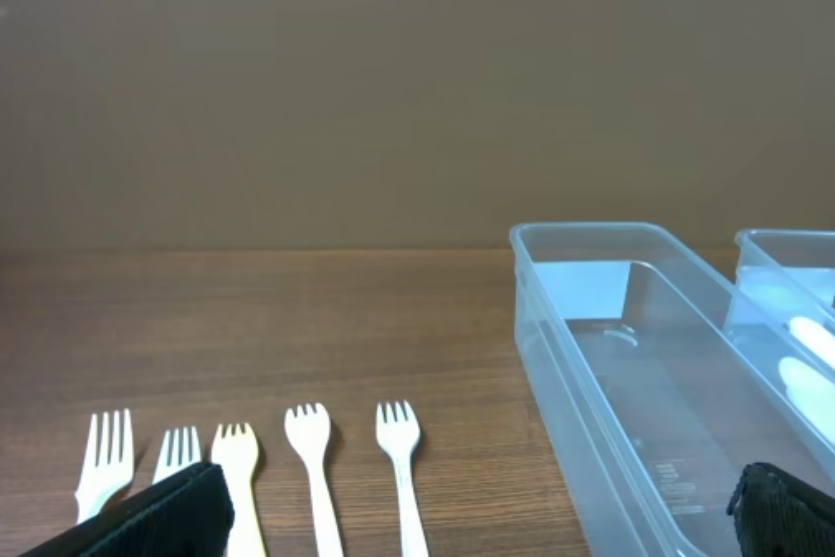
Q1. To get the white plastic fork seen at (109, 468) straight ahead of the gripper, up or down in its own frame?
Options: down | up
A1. down

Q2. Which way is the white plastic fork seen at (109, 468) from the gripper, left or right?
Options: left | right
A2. left

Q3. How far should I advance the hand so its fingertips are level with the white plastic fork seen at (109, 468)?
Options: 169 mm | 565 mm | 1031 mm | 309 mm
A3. 169 mm

